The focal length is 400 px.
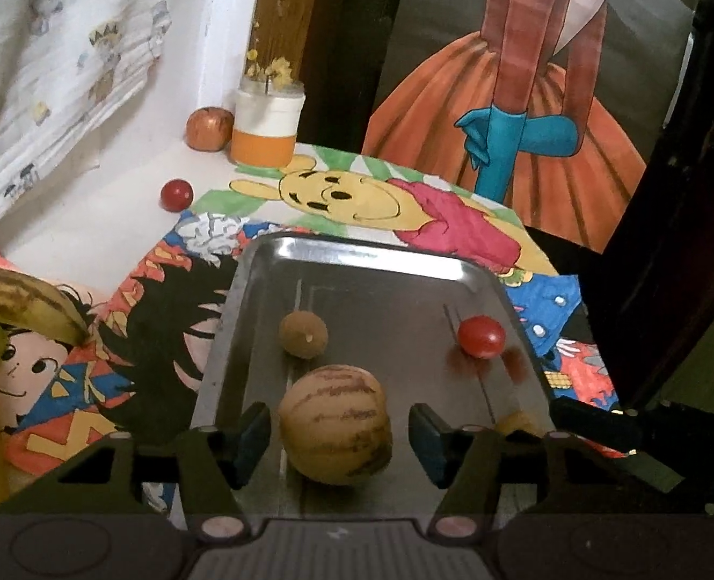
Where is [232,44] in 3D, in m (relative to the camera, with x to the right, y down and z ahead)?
(-0.171, -0.353, 0.468)

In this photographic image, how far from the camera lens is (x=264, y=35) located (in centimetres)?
45.4

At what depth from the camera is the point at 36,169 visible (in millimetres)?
224

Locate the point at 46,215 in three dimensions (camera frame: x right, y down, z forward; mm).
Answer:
(-277, -73, 274)

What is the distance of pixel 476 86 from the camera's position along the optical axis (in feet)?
2.164

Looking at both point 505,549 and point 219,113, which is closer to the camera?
point 505,549

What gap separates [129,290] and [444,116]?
657 millimetres

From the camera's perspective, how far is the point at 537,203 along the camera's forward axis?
0.776 meters

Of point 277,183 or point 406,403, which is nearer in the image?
point 406,403

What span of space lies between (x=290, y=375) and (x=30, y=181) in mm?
251

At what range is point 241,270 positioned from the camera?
0.267m

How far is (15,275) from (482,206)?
1.743 ft

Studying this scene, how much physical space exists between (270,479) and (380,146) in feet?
2.310

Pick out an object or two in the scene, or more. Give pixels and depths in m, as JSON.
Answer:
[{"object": "metal tray", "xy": [368, 260], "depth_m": 0.325}, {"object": "apple", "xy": [210, 128], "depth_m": 0.457}, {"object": "small red fruit", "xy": [176, 195], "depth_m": 0.329}, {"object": "jar", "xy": [264, 125], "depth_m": 0.428}]

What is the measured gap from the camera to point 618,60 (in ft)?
1.877

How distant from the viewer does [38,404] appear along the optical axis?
15.1 centimetres

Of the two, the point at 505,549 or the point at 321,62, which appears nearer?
the point at 505,549

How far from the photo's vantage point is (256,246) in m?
0.296
